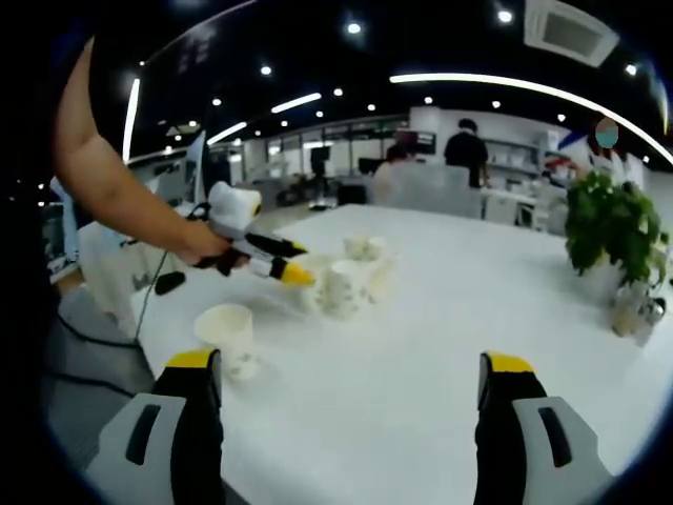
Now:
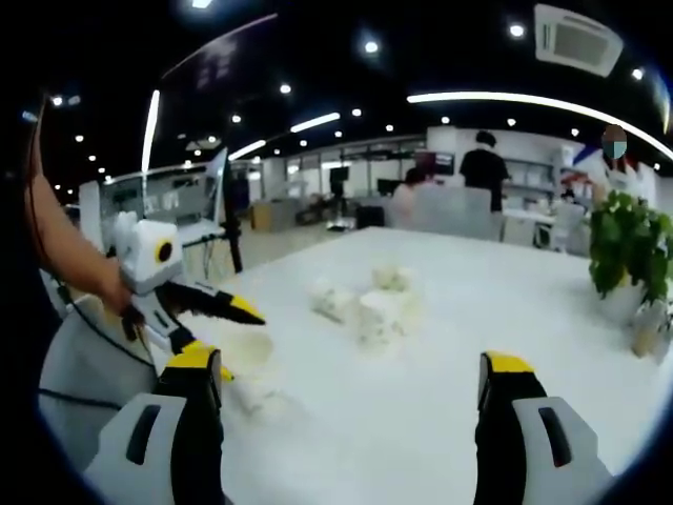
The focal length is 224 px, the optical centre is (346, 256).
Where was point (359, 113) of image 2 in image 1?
[340, 92]
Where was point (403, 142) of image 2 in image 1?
[385, 121]
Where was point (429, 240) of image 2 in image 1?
[407, 216]
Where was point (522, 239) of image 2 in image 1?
[503, 218]
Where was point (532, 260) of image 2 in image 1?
[510, 236]
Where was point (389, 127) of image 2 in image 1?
[371, 107]
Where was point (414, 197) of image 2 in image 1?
[395, 175]
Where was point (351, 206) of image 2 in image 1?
[333, 186]
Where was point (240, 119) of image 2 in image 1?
[220, 102]
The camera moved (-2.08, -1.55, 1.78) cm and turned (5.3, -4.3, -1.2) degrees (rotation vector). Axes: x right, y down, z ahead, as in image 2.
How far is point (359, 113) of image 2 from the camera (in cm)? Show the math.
In image 1: (340, 92)
Lens distortion: too large to triangulate
Depth ≈ 365.7 cm
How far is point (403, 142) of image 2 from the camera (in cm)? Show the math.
In image 1: (385, 121)
Lens distortion: too large to triangulate
Depth ≈ 484.9 cm
